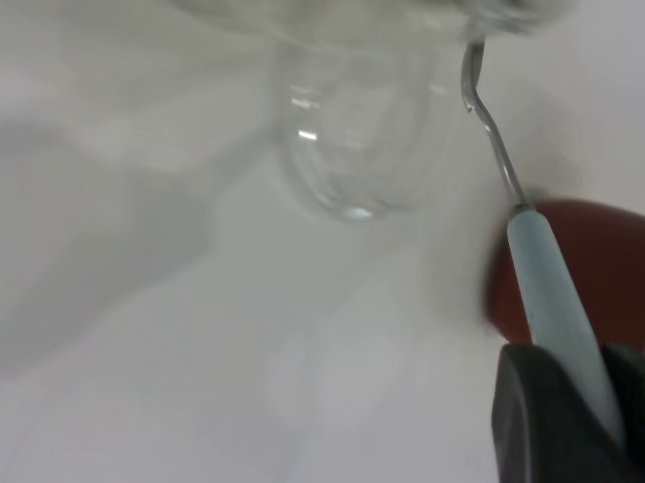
**Question:** For the log: distance between the point at <415, 180> and the point at <242, 49>? Measure in cm.
**Answer:** About 11.2 centimetres.

**Question:** How far into the scene is the point at <415, 180>, counting from the camera? Measure in cm.
**Answer:** Maybe 26.5 centimetres.

**Question:** Between the point at <294, 417> and the point at <617, 17>, what's the distance? Measure in cm.
**Answer:** Around 33.6 centimetres, point to point.

**Question:** Which object, the point at <617, 17> or the point at <399, 149>, has more distance to the camera?
**Answer:** That would be the point at <617, 17>.

**Question:** what depth is the point at <294, 417> at
Measure in cm.
**Answer:** That's 24.6 centimetres.

**Question:** At what distance from the camera does the point at <242, 49> appear? Measure in cm.
**Answer:** I'd estimate 17.5 centimetres.

**Question:** depth from camera for the point at <102, 141>
Measure in cm.
**Answer:** 15.1 centimetres.

